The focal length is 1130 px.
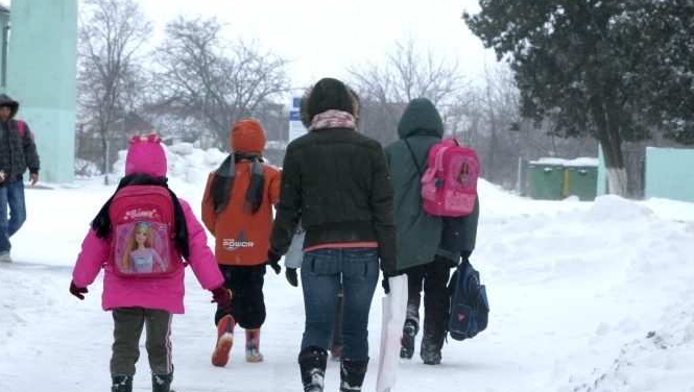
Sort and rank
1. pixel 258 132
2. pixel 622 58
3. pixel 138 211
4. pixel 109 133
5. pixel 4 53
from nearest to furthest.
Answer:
pixel 138 211 < pixel 258 132 < pixel 622 58 < pixel 4 53 < pixel 109 133

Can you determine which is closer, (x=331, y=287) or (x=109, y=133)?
(x=331, y=287)

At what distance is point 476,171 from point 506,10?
21.8 meters

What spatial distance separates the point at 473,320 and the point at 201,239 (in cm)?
296

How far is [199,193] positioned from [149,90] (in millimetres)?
27904

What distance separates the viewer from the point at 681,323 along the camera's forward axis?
23.1 ft

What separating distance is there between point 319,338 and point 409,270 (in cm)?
244

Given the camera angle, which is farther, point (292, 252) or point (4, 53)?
point (4, 53)

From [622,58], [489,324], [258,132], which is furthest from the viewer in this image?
[622,58]

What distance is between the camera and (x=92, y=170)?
1763 inches

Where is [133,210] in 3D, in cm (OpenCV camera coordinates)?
(-108, 7, 571)

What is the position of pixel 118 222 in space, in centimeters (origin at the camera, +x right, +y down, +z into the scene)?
(-115, 13, 569)

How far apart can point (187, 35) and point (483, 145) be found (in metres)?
19.0

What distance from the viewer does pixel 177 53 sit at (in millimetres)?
55959

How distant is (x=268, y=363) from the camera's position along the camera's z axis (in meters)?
8.19

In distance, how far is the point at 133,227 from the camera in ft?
18.5

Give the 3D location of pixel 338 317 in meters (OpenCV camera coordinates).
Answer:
(-0.06, 0.91, 8.53)

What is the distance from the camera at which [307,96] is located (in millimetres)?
6381

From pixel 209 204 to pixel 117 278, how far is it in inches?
91.0

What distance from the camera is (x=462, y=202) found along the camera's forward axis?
25.8 feet

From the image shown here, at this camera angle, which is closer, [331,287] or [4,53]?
[331,287]

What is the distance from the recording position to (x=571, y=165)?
45.5 metres

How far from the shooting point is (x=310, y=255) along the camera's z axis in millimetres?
5897
